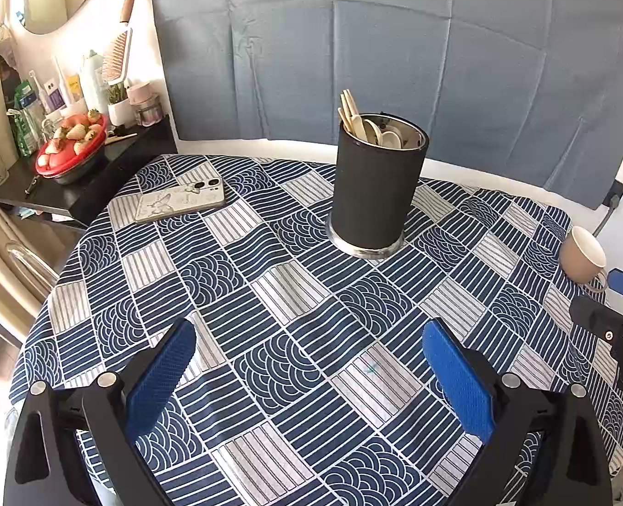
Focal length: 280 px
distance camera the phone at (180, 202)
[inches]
17.1 inches

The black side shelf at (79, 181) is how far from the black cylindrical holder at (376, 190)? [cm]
53.2 centimetres

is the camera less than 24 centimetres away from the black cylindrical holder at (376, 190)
no

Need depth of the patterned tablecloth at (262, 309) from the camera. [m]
0.326 metres

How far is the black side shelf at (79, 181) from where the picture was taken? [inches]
15.6 inches

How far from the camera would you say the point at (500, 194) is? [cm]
49.7 centimetres

